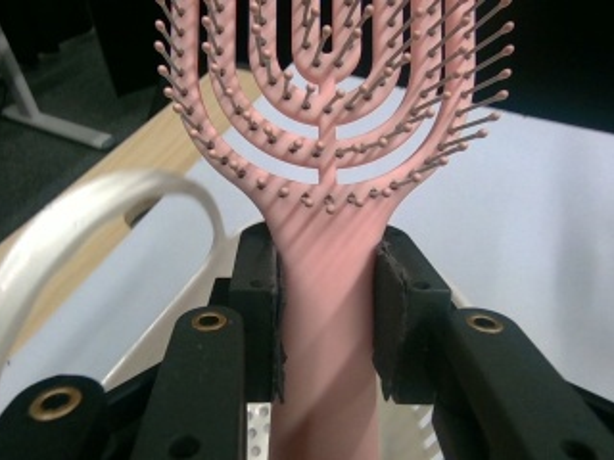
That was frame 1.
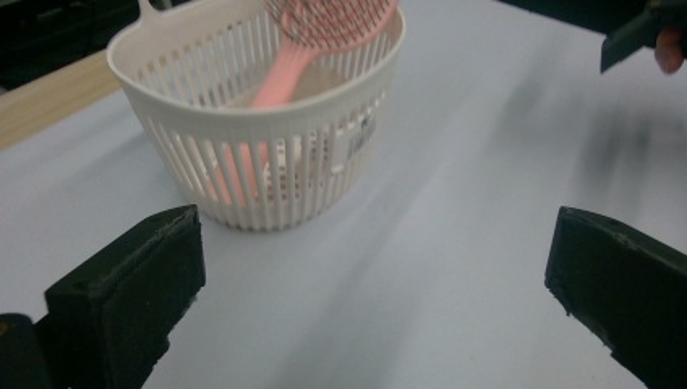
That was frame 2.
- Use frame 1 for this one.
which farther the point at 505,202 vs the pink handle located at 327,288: the point at 505,202
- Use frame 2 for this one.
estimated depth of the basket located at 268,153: 0.170 metres
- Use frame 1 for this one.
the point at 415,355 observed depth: 0.077 metres
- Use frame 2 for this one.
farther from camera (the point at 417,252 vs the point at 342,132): the point at 417,252
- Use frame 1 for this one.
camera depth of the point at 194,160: 0.379 metres
